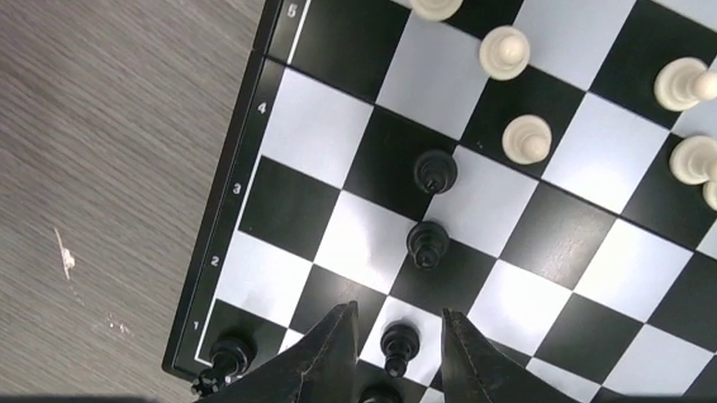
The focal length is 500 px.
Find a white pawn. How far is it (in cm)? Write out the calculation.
Position in the image: (687, 83)
Edge pixels: (656, 94), (716, 71)
Size in pixels = sqrt((716 - 656)**2 + (94 - 71)**2) = 64 px
Physical size ~ 2.0 cm
Depth = focal length * physical size / size in pixels = 500 * 2.0 / 64 = 15.6 cm
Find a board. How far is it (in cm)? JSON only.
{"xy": [588, 264], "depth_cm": 18.3}
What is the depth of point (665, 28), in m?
0.154
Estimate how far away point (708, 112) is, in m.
0.161
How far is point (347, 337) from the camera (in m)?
0.128
